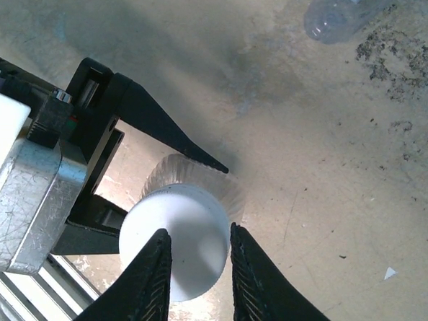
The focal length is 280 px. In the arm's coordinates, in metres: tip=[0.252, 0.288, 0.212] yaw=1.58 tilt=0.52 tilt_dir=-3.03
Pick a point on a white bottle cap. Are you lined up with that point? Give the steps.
White bottle cap: at (184, 245)
Where the gripper would land: (202, 242)
Gap right in the image ≈ -0.006 m
Gap up in the image ≈ -0.001 m
Image right, in the arm's axes = (cos(yaw), sin(yaw)) = (cos(1.58), sin(1.58)) = (-0.009, 1.000)
Image up, in the arm's axes = (-sin(yaw), cos(yaw)) = (-1.000, -0.009)
Move = gap right · image right + gap up · image up = -0.006 · (-0.009, 1.000) + (-0.001) · (-1.000, -0.009) = (0.001, -0.006) m
Goal = tip + move = (0.252, 0.288) + (0.001, -0.006) = (0.253, 0.282) m
Length of the move = √(0.001² + (-0.006)²) = 0.006 m
Lined up (within 0.02 m)? 0.006 < 0.02, so yes
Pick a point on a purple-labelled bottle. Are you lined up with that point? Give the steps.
Purple-labelled bottle: at (348, 4)
Where the gripper would land: (202, 242)
Gap right in the image ≈ 0.144 m
Gap up in the image ≈ 0.185 m
Image right, in the arm's axes = (cos(yaw), sin(yaw)) = (cos(1.58), sin(1.58)) = (-0.009, 1.000)
Image up, in the arm's axes = (-sin(yaw), cos(yaw)) = (-1.000, -0.009)
Move = gap right · image right + gap up · image up = 0.144 · (-0.009, 1.000) + 0.185 · (-1.000, -0.009) = (-0.186, 0.142) m
Goal = tip + move = (0.252, 0.288) + (-0.186, 0.142) = (0.066, 0.430) m
Length of the move = √((-0.186)² + 0.142²) = 0.234 m
Lined up (within 0.02 m)? 0.234 ≥ 0.02, so no
